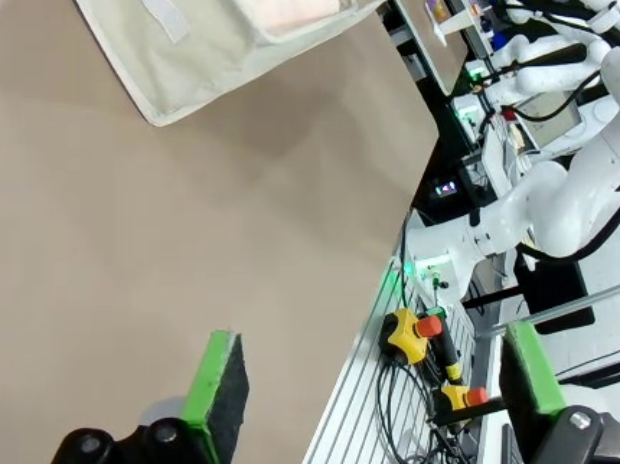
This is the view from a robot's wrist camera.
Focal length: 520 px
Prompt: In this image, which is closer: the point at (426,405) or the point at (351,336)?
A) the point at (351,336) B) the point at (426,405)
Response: A

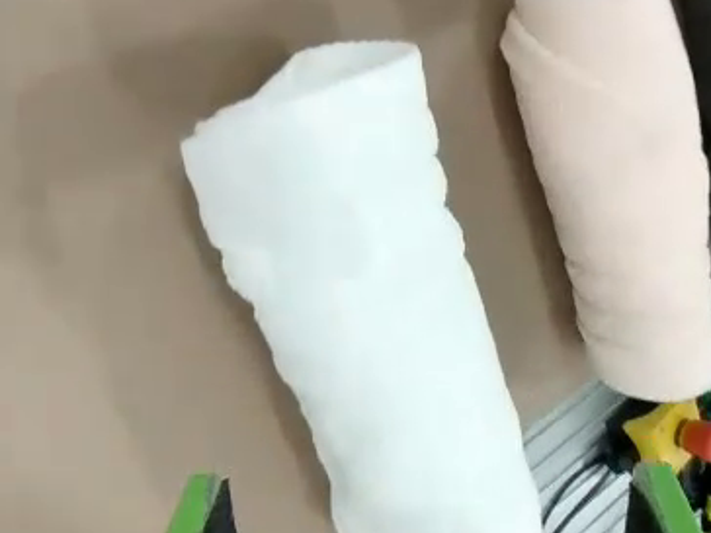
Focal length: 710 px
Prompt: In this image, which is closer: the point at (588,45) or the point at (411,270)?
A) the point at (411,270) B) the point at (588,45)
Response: A

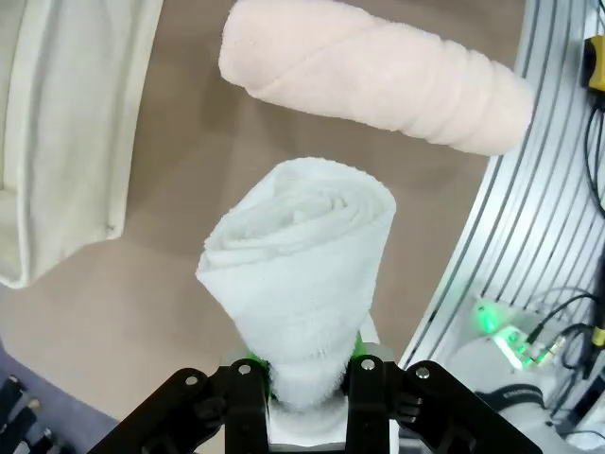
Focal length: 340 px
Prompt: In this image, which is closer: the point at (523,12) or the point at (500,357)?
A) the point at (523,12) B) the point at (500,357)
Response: A

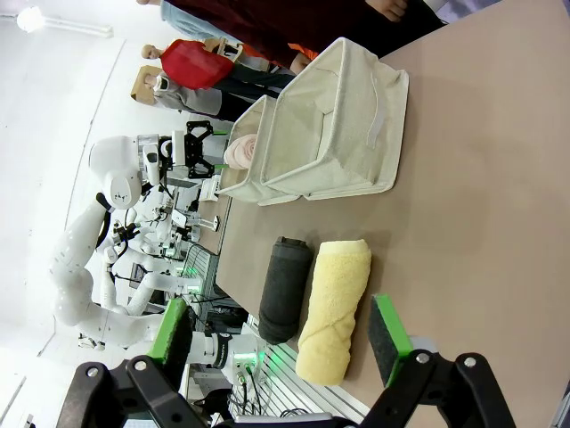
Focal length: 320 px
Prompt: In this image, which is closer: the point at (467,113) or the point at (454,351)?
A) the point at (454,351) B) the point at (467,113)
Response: A

